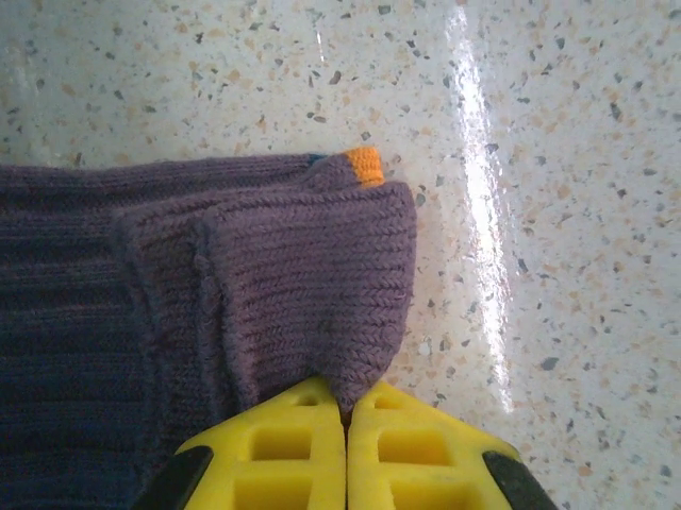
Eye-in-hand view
Operator: Let me know the depth of the spot at pixel (515,40).
Robot: 4.4 inches
Operator: ok so the spot at pixel (612,67) and the spot at pixel (229,285), which one is further away from the camera in this shot
Robot: the spot at pixel (612,67)
Operator: Please report the distance between the lens and the spot at pixel (677,234).
Robot: 4.6 inches
Operator: At what distance from the camera does the spot at pixel (62,406) appear?
Robot: 3.7 inches
Operator: depth from camera for the spot at pixel (35,482)
Robot: 3.8 inches
